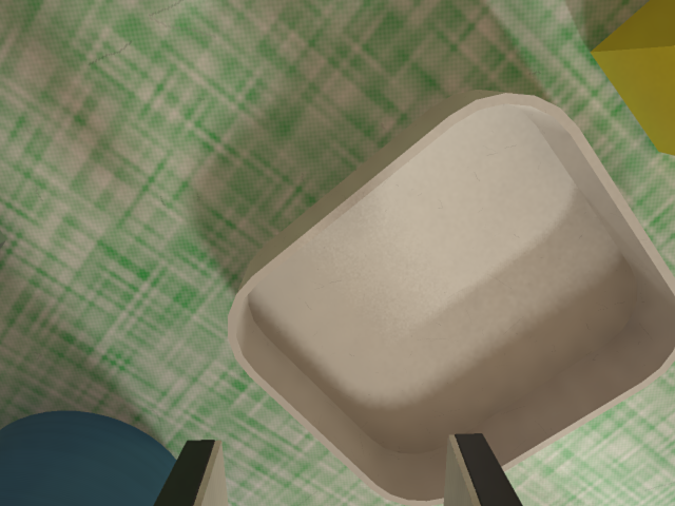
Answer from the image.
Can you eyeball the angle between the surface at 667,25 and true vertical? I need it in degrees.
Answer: 0
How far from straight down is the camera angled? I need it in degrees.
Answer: 21
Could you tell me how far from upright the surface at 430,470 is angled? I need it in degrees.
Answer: 0
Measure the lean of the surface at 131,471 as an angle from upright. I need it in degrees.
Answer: 7
